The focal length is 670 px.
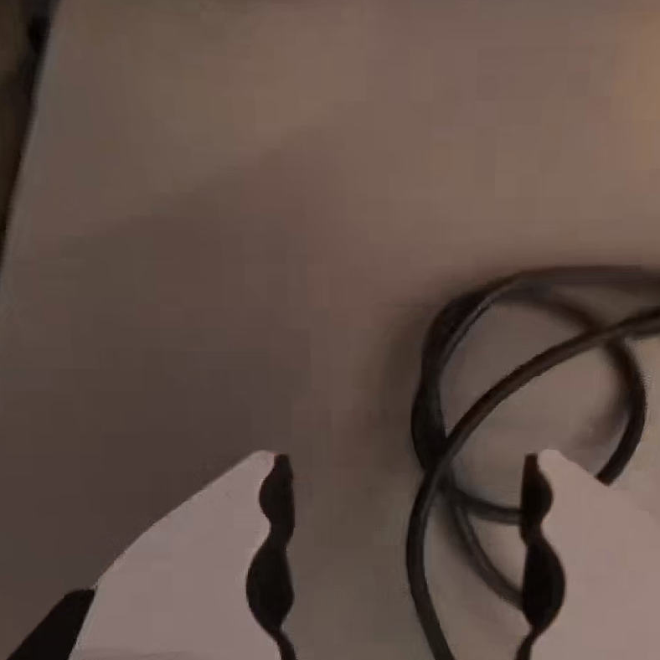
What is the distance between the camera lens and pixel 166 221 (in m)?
0.236

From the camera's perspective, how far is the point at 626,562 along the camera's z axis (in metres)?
0.087

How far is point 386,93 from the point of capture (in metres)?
0.240

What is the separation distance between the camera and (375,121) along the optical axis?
238 mm

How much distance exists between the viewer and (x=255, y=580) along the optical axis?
0.300 feet

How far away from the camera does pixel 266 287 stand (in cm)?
22.4

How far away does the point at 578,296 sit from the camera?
0.685ft

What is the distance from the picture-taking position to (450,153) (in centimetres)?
23.0

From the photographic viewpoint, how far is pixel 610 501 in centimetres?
10.2
